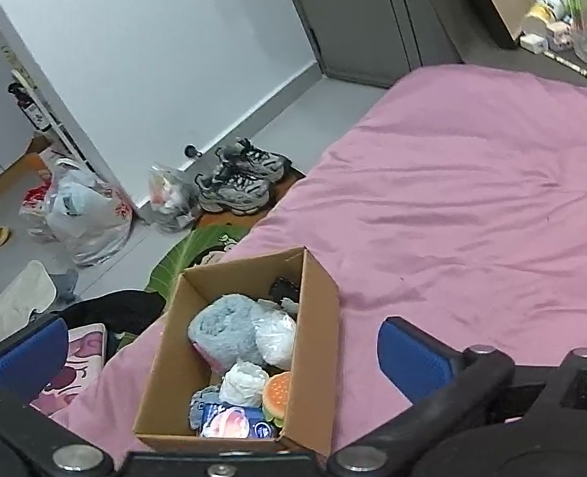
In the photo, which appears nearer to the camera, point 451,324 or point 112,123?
point 451,324

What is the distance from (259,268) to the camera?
19.89 inches

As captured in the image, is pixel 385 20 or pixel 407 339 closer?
pixel 407 339

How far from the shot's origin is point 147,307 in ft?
4.182

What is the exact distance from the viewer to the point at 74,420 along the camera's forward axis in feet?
1.722

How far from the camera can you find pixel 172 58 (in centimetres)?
143.7

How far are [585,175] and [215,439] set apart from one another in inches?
19.81

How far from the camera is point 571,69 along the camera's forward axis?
68.6cm

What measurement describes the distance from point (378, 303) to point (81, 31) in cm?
119.1

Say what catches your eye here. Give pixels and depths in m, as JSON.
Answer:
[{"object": "plush toy", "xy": [224, 323], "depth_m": 0.495}]

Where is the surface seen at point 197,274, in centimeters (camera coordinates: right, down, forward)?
(-10.5, 4.0, 52.6)

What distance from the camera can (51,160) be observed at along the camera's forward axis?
1715 millimetres

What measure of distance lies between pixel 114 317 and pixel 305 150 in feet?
2.634

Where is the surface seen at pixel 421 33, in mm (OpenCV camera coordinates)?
(417, -625, 1380)

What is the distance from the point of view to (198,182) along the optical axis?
1.455 metres

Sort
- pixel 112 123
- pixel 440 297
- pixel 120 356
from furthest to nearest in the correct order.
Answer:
pixel 112 123 → pixel 120 356 → pixel 440 297

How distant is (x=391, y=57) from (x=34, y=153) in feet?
4.666

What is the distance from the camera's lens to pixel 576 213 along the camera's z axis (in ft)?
1.582
